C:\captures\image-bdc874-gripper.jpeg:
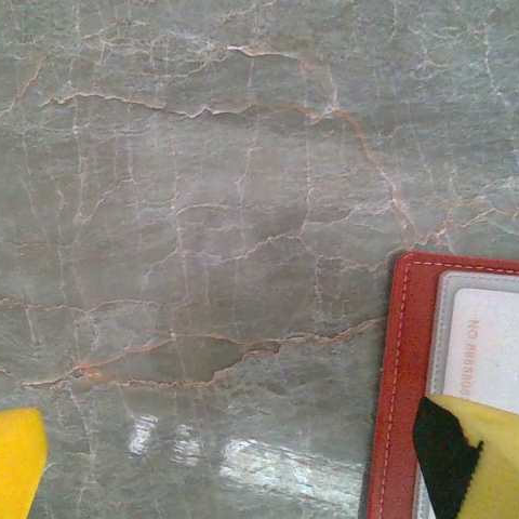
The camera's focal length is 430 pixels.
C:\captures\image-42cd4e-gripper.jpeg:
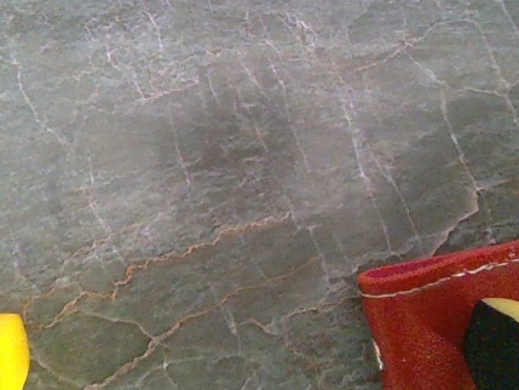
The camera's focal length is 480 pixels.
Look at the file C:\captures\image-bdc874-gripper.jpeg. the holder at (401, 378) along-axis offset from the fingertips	1.4 inches
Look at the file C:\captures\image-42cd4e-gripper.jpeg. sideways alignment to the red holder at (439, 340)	right: 1.6 inches
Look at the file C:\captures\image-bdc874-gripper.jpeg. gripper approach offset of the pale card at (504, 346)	1.3 inches
